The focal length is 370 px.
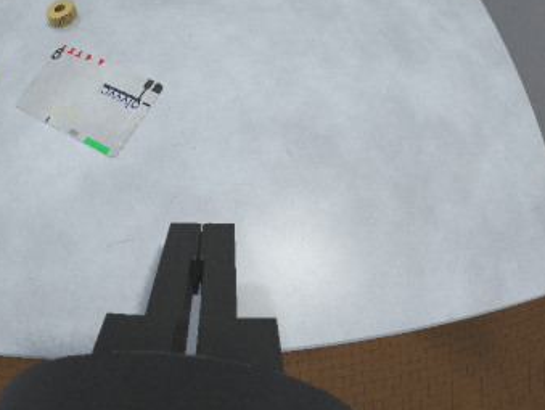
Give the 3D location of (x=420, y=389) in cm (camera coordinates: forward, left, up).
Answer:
(100.8, -47.9, -56.8)

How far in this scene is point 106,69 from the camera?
0.204m

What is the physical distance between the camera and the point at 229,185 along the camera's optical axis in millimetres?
196

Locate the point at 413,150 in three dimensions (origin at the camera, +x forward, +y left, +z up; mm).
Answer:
(219, -89, 34)

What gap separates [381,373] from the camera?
1.006 m

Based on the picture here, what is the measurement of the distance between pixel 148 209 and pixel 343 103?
131 millimetres

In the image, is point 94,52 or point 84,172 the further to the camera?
point 94,52

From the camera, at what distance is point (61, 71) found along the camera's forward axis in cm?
20.0

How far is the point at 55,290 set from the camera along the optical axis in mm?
166

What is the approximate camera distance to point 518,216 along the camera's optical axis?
221 millimetres

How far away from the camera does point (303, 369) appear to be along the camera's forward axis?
38.56 inches

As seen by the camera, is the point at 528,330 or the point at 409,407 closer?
the point at 409,407

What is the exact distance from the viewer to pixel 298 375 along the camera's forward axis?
0.973m

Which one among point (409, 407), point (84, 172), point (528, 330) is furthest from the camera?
point (528, 330)

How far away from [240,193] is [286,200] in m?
0.025

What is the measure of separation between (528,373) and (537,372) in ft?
0.197

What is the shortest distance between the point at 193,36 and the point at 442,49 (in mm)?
186
